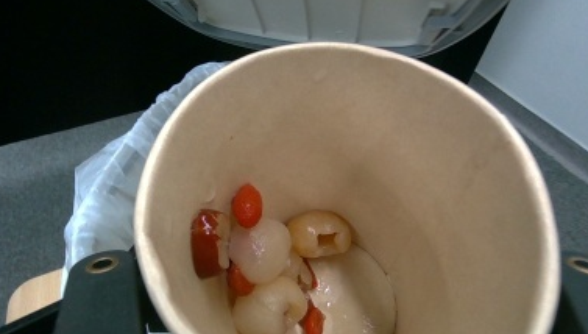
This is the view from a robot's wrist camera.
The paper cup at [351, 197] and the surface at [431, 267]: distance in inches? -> about 2.0 inches
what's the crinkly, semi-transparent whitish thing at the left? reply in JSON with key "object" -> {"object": "plastic bag"}
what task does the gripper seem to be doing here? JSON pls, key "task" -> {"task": "handling a paper cup with food leftovers next to a bin, probably to throw it away"}
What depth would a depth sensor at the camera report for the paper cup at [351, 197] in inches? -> about 6.0 inches
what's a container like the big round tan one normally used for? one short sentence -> It's normally used to hold food or drinks.
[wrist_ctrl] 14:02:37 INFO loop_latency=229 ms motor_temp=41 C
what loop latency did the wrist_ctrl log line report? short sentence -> The loop latency was 229 ms.
